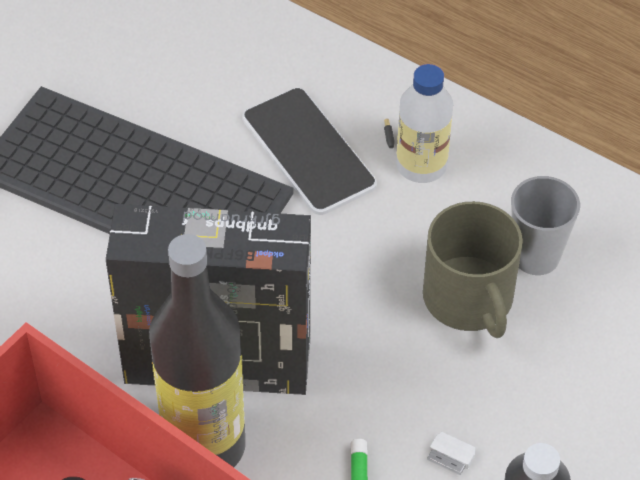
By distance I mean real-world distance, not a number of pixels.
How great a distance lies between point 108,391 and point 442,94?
45.8cm

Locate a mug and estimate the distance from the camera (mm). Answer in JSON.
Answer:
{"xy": [472, 251], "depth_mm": 1780}

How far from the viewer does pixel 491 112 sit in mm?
1906

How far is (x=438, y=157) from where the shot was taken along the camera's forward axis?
1.822 meters

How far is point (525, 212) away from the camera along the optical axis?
1771 millimetres

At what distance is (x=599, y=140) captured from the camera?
9.262 feet

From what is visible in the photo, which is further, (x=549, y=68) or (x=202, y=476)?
(x=549, y=68)

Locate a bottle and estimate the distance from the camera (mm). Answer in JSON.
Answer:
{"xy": [198, 356], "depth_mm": 1487}

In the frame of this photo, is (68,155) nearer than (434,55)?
Yes

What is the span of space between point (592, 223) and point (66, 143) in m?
0.543

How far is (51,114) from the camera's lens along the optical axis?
1879 millimetres

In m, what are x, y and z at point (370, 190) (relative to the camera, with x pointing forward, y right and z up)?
(1.837, 0.051, 0.050)

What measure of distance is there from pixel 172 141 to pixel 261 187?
4.36 inches

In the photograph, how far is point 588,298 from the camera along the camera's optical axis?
1.764 m

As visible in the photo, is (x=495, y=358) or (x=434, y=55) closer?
(x=495, y=358)

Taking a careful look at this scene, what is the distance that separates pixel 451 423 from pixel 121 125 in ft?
1.567

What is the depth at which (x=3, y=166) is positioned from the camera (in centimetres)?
184.1

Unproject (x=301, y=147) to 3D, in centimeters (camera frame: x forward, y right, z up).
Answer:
(186.5, -1.9, 9.6)

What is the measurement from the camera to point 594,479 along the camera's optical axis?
1.644 metres
